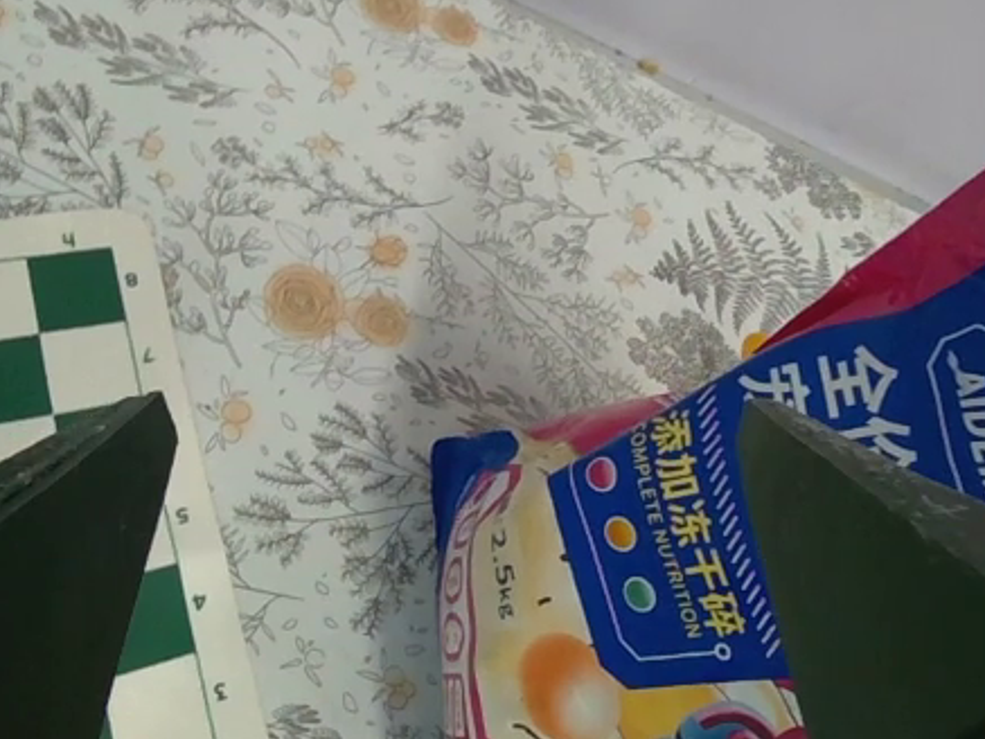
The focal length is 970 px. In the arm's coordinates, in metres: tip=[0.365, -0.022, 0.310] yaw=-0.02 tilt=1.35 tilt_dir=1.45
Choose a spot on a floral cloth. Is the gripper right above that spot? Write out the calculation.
Floral cloth: at (490, 242)
Where the gripper would land: (173, 637)
Error right in the image ≈ 0.143 m
Error up in the image ≈ 0.214 m
Image right, in the arm's axes = (cos(yaw), sin(yaw)) = (cos(-0.02), sin(-0.02)) = (1.000, -0.020)
Image up, in the arm's axes = (-sin(yaw), cos(yaw)) = (0.020, 1.000)
Move = error right × image right + error up × image up = 0.143 × (1.000, -0.020) + 0.214 × (0.020, 1.000) = (0.147, 0.211) m
Goal = tip + move = (0.365, -0.022) + (0.147, 0.211) = (0.512, 0.189) m
Length of the move = √(0.147² + 0.211²) = 0.257 m
Lined up (within 0.02 m)? 0.257 ≥ 0.02, so no
